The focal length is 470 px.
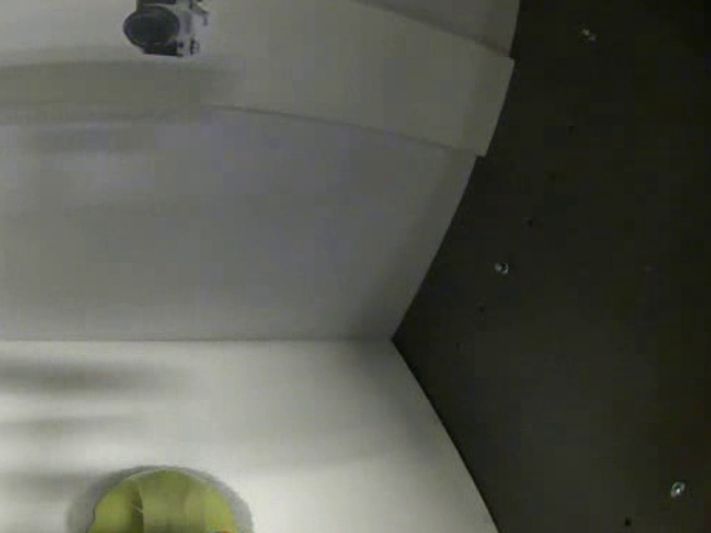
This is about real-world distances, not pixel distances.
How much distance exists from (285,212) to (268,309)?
0.234ft

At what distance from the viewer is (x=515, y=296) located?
241 millimetres

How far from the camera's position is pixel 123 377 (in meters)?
0.212

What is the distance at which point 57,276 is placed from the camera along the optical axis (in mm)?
198

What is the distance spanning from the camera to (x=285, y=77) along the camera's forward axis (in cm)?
19.2

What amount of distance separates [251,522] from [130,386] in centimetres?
10.4

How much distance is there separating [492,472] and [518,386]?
0.055 m

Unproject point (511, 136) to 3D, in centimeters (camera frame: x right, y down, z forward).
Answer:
(9.5, -8.3, 24.5)

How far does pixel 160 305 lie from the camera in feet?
0.768

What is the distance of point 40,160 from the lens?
0.163 metres

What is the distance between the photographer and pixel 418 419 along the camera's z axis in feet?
0.863

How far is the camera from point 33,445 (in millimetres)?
154

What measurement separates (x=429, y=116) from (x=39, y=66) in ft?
0.617

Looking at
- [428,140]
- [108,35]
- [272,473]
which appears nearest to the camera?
[108,35]

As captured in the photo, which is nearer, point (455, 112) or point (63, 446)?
point (63, 446)

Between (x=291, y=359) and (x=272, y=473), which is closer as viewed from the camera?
(x=272, y=473)

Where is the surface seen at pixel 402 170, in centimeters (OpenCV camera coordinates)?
(2.8, -5.8, 24.6)

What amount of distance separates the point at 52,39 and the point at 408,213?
0.206 meters

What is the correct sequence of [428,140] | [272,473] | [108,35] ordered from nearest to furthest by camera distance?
[108,35] → [272,473] → [428,140]

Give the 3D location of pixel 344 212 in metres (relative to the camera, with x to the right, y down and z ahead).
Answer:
(-0.005, -0.033, 0.246)

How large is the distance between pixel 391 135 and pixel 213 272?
0.126m

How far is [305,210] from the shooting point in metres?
0.236

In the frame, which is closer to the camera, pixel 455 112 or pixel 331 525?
pixel 331 525
